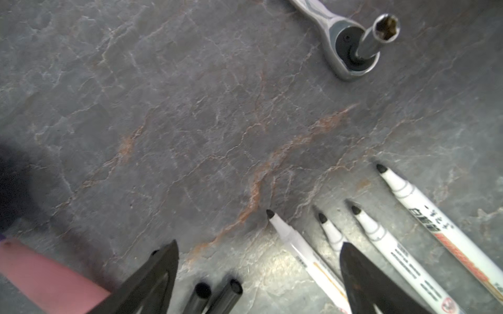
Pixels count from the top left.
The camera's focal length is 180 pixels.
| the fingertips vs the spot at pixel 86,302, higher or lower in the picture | Higher |
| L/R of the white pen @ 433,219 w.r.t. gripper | Right |
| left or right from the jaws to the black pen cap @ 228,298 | Left |
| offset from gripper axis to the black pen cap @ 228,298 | Left 0.020m / down 0.065m |
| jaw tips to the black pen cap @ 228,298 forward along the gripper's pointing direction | 0.012m |
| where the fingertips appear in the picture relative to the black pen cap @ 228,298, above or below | Above |
